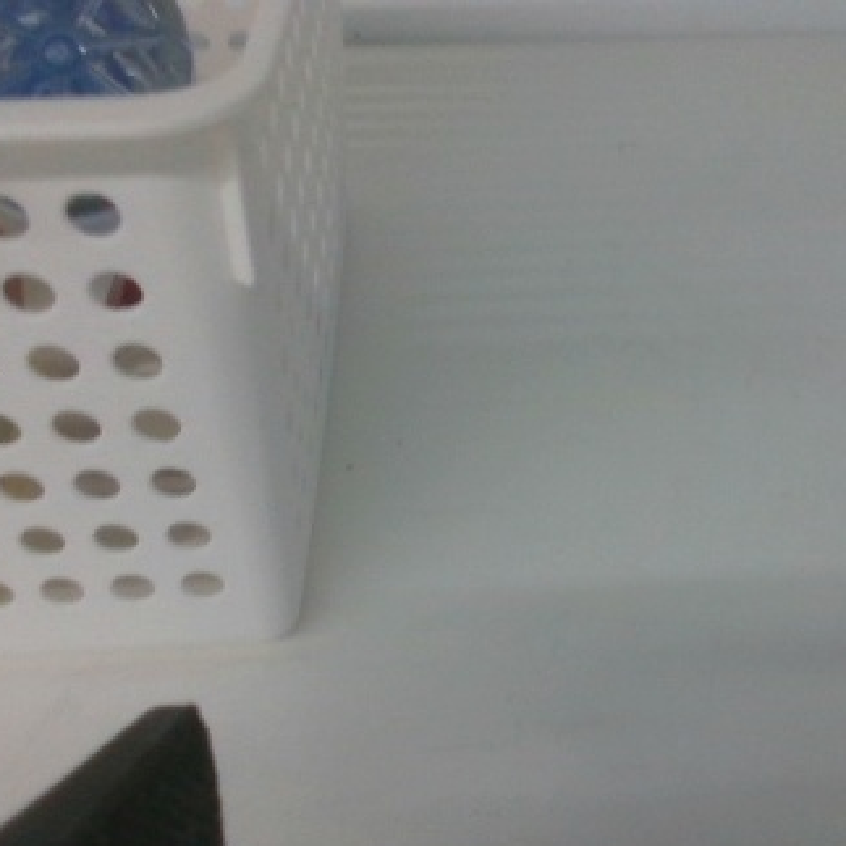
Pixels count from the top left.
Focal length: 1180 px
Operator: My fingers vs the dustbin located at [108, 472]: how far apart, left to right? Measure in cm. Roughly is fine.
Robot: 9 cm to the left
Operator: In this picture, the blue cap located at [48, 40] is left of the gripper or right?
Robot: left
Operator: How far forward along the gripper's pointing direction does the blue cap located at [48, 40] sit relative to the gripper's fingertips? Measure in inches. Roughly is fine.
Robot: 8 in
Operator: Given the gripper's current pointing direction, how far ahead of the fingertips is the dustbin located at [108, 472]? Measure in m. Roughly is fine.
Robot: 0.12 m
